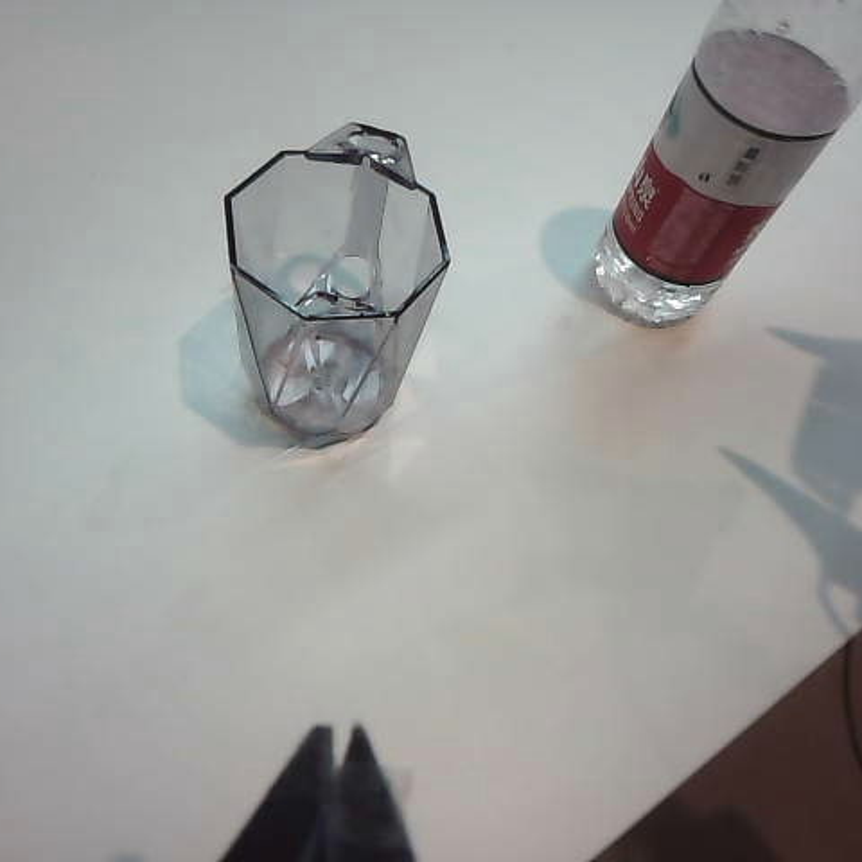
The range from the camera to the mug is 0.377 m.
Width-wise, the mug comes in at 0.076 m.
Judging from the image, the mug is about 0.116 m long.
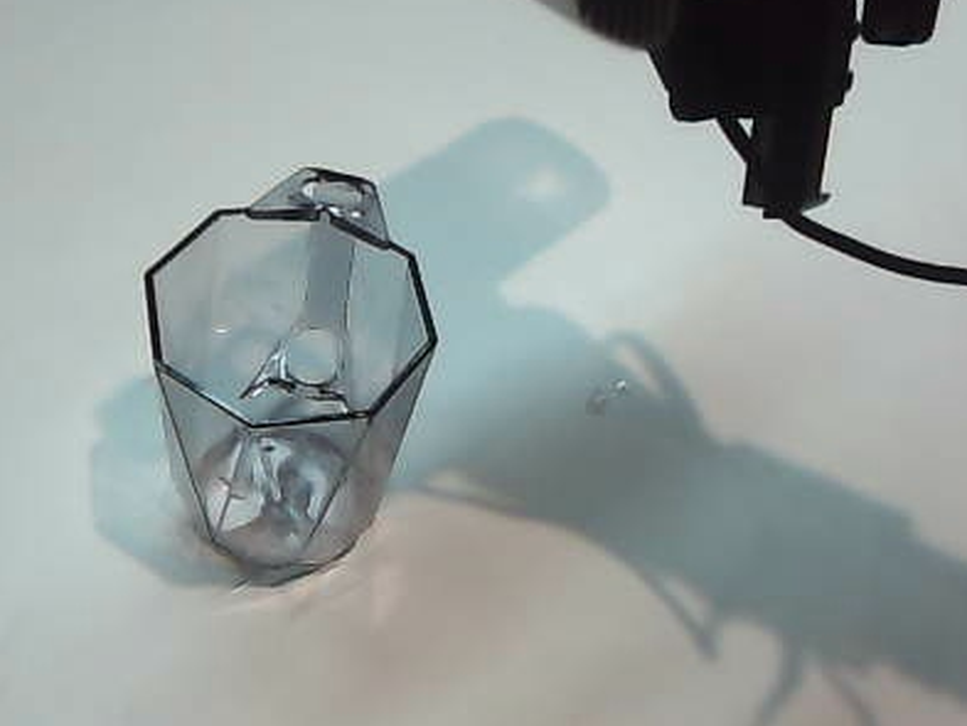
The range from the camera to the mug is 0.392 m.
